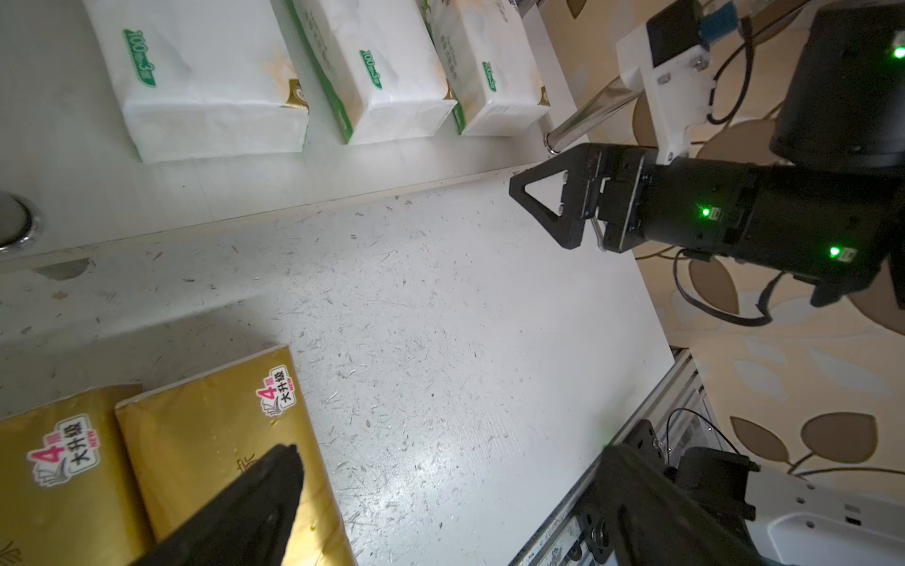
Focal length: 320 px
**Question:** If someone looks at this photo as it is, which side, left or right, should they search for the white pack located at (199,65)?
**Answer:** Left

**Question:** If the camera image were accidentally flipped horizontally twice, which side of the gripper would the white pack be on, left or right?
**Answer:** Left

